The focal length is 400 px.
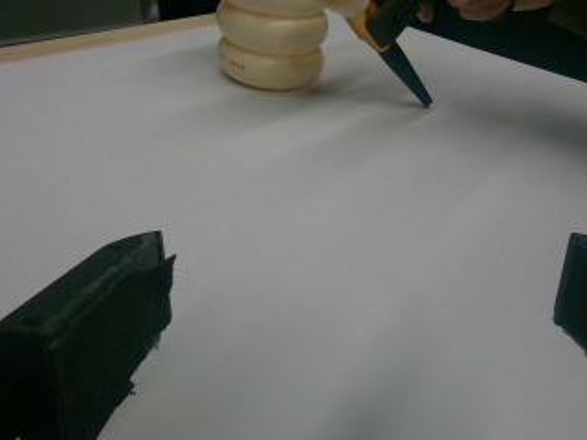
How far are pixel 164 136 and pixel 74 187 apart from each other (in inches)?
3.12

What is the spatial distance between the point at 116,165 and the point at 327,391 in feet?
0.667

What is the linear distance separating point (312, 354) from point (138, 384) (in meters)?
0.075

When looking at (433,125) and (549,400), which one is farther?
(433,125)

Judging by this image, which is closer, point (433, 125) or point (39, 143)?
point (39, 143)

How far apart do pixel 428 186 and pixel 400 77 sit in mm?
133

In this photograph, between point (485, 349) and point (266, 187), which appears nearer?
point (485, 349)

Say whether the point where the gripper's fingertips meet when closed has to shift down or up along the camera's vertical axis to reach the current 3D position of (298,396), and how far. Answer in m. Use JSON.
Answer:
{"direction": "down", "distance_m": 0.068}

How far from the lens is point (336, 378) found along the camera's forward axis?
17.8 centimetres

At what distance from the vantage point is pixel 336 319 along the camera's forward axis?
0.201 meters

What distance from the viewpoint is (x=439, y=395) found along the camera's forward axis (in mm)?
175

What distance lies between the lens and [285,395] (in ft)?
0.559

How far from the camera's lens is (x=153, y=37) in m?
0.460

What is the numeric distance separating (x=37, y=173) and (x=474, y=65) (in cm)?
52.2

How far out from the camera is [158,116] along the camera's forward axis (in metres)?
0.332

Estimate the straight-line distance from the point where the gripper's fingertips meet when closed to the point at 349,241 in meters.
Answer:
0.134

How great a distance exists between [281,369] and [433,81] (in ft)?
1.332

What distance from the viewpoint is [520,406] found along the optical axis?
0.569 ft

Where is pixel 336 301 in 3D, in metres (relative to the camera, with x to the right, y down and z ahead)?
(0.023, 0.043, 0.209)

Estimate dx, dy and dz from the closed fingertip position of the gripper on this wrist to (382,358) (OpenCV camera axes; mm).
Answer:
(23, 58, 74)

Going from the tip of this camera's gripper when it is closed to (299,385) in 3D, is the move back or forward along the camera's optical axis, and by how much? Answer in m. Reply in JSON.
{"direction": "forward", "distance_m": 0.062}

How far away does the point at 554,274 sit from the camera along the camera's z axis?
24.0cm

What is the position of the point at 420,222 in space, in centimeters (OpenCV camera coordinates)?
(8.7, 0.2, 26.5)

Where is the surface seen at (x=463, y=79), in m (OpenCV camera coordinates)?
(0.213, -0.177, 0.483)

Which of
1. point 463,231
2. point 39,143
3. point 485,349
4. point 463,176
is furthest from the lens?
point 463,176

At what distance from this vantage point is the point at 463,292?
22.2 cm

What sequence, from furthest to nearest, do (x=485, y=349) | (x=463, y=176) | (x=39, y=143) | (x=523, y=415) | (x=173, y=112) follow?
(x=173, y=112), (x=463, y=176), (x=39, y=143), (x=485, y=349), (x=523, y=415)
